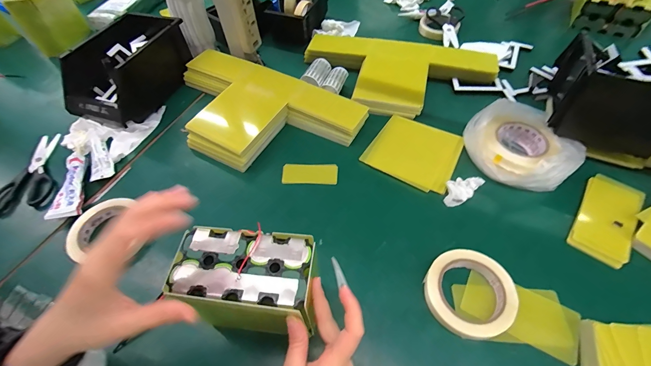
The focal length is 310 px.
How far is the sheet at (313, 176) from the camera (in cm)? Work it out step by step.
Edge pixels: (282, 173), (337, 174)
Actual size ≈ 10.1 cm
Apparent size = √((337 - 282)² + (174 - 173)²) = 55 px
Depth = focal length × actual size / apparent size = 310 × 10.1 / 55 = 56.9 cm
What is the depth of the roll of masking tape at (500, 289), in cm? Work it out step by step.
Edge pixels: (424, 294), (518, 294)
Actual size ≈ 12.7 cm
Apparent size = 518 - 424 = 94 px
Depth = focal length × actual size / apparent size = 310 × 12.7 / 94 = 41.9 cm
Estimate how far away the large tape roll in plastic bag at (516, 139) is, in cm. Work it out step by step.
Edge pixels: (477, 112), (562, 183)
Actual size ≈ 19.1 cm
Apparent size = √((562 - 477)² + (183 - 112)²) = 111 px
Depth = focal length × actual size / apparent size = 310 × 19.1 / 111 = 53.3 cm
